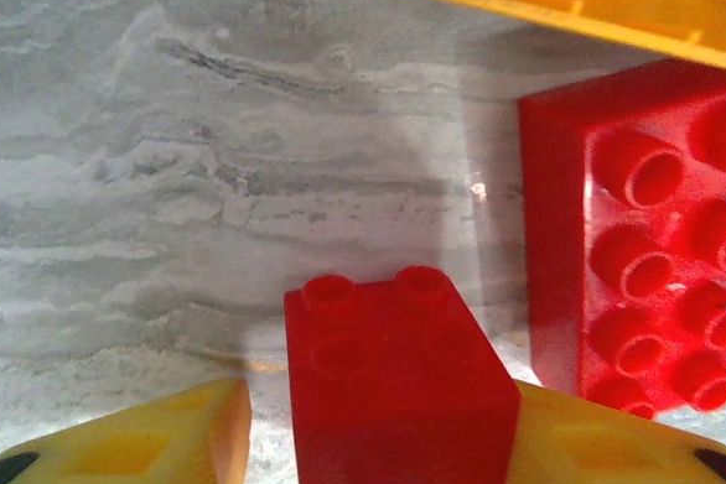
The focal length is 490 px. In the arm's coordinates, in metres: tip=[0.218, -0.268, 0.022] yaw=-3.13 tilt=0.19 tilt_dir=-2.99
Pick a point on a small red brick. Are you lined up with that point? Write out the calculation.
Small red brick: pixel (392, 407)
Spot straight below the gripper: (360, 405)
Error right in the picture ≈ 0.000 m
Error up in the picture ≈ 0.020 m
Picture right, in the arm's axes = (cos(yaw), sin(yaw)) = (cos(-3.13), sin(-3.13)) = (-1.000, -0.012)
Picture up, in the arm's axes = (-sin(yaw), cos(yaw)) = (0.012, -1.000)
Move = error right × picture right + error up × picture up = 0.000 × (-1.000, -0.012) + 0.020 × (0.012, -1.000) = (0.000, -0.020) m
New position = tip + move = (0.218, -0.268) + (0.000, -0.020) = (0.218, -0.288) m
Distance to move = √(0.000² + (-0.020)²) = 0.02000 m
Lined up (within 0.02 m)? 0.02000 ≥ 0.02, so no
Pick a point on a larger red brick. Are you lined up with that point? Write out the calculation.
Larger red brick: pixel (646, 234)
Spot straight below the gripper: (360, 405)
Error right in the picture ≈ 0.041 m
Error up in the picture ≈ 0.039 m
Picture right, in the arm's axes = (cos(yaw), sin(yaw)) = (cos(-3.13), sin(-3.13)) = (-1.000, -0.012)
Picture up, in the arm's axes = (-sin(yaw), cos(yaw)) = (0.012, -1.000)
Move = error right × picture right + error up × picture up = 0.041 × (-1.000, -0.012) + 0.039 × (0.012, -1.000) = (-0.041, -0.039) m
New position = tip + move = (0.218, -0.268) + (-0.041, -0.039) = (0.177, -0.307) m
Distance to move = √((-0.041)² + (-0.039)²) = 0.057 m
Lined up (within 0.02 m)? 0.057 ≥ 0.02, so no
